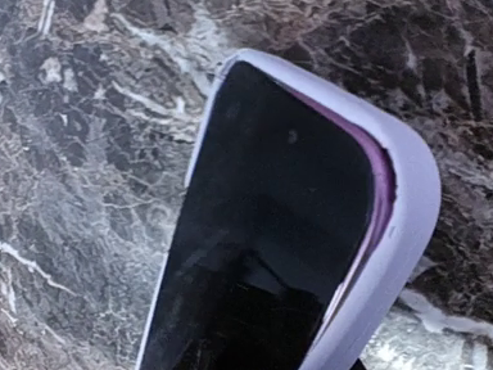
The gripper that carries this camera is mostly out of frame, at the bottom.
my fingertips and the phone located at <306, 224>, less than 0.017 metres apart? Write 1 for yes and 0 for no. 0
